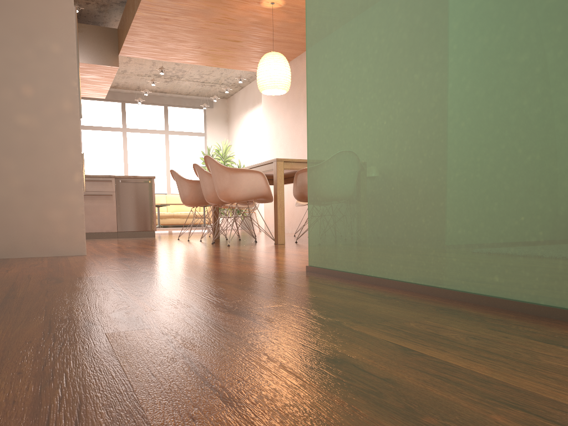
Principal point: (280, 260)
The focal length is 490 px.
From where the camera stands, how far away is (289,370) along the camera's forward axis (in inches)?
31.4

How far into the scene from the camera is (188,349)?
3.08 feet

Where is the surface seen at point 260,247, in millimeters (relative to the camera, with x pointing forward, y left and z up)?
(4300, 176, 118)

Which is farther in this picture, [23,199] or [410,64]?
[23,199]

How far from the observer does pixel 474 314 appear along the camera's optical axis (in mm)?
1226

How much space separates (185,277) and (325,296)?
0.81 m

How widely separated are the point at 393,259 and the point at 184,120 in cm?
1165

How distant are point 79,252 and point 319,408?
132 inches

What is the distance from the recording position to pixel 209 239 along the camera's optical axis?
618 centimetres

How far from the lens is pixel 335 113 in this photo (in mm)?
1990

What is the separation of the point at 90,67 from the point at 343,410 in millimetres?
8221

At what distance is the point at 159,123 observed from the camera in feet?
39.9

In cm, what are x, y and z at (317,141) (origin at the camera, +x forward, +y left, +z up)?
(214, -16, 52)

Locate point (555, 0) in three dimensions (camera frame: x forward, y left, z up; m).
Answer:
(1.12, -0.63, 0.60)

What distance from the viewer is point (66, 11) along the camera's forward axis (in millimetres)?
3456

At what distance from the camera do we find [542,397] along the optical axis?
66 centimetres

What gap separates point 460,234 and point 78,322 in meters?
1.06

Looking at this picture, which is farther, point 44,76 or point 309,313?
point 44,76

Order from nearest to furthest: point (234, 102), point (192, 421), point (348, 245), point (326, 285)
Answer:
1. point (192, 421)
2. point (326, 285)
3. point (348, 245)
4. point (234, 102)

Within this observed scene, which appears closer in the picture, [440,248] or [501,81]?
[501,81]

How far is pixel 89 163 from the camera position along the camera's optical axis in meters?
11.6

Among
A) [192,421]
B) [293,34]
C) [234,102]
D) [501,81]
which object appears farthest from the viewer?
[234,102]

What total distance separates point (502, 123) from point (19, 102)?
3.26 m
